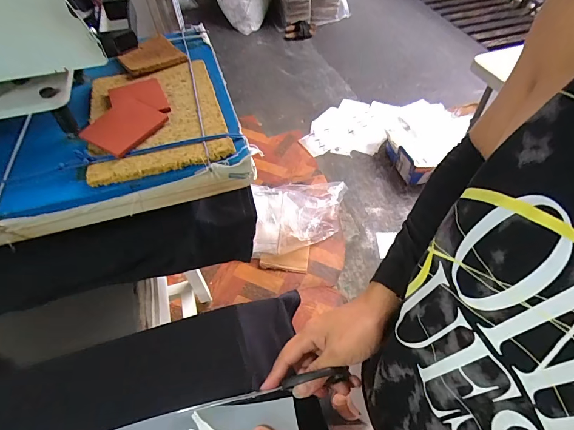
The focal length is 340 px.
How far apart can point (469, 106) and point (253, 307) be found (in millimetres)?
2169

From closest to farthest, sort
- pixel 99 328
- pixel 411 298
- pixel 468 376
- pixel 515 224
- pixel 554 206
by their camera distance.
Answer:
pixel 554 206 → pixel 515 224 → pixel 468 376 → pixel 411 298 → pixel 99 328

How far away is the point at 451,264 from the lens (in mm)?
241

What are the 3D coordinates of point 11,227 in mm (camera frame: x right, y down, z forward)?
(-336, 15, 418)

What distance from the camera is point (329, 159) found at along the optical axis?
6.736 ft

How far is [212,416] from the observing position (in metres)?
0.37

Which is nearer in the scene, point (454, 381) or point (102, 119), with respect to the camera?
point (454, 381)

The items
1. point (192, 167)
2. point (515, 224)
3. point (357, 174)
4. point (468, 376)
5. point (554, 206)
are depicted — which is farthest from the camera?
point (357, 174)

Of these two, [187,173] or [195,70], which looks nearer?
[187,173]

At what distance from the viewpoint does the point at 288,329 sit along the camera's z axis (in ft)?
1.42

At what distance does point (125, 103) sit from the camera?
1.646 feet

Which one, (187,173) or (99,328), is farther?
(99,328)

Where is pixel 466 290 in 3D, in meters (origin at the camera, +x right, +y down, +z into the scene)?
(0.121, 0.050, 0.224)

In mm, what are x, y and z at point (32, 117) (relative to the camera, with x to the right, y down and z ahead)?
(-326, -125, 439)

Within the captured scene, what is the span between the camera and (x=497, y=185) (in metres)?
0.21

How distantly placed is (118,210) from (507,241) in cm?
43.5

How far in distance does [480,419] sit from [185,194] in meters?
0.40

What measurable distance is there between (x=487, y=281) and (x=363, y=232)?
1497mm

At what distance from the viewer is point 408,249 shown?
0.36 metres

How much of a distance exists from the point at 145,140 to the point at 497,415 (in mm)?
472

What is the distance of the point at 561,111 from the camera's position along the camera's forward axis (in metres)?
0.18

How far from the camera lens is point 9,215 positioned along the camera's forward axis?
409mm

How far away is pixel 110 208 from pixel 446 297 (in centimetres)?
40.4
